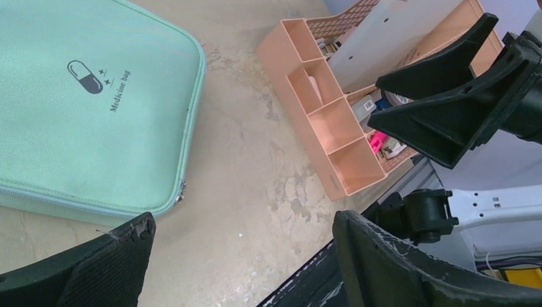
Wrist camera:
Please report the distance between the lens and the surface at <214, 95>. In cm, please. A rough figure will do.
approximately 54 centimeters

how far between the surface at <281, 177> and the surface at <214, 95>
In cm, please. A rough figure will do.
approximately 18 centimeters

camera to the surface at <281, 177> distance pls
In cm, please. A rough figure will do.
approximately 56 centimeters

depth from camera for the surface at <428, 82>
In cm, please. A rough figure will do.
approximately 35 centimeters

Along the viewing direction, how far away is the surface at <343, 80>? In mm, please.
approximately 668 millimeters

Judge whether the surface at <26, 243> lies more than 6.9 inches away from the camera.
yes

